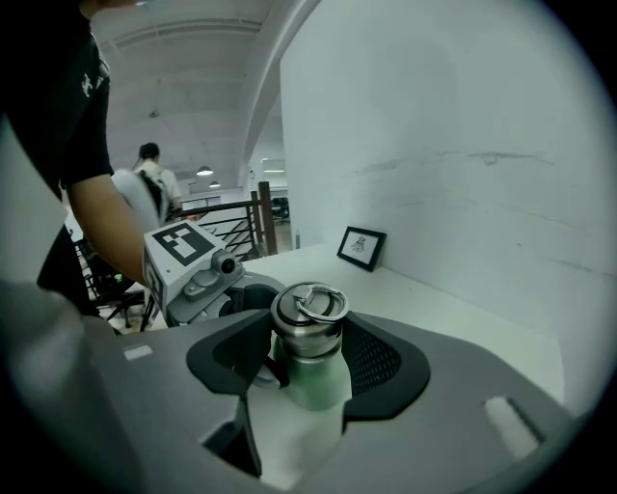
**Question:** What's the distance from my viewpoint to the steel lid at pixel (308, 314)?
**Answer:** The camera is 8.9 cm from the steel lid at pixel (308, 314).

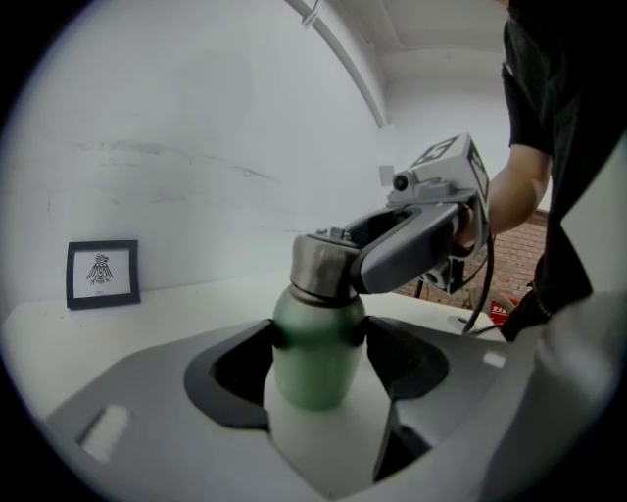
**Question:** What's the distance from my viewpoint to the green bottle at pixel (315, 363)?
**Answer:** The camera is 9.2 cm from the green bottle at pixel (315, 363).

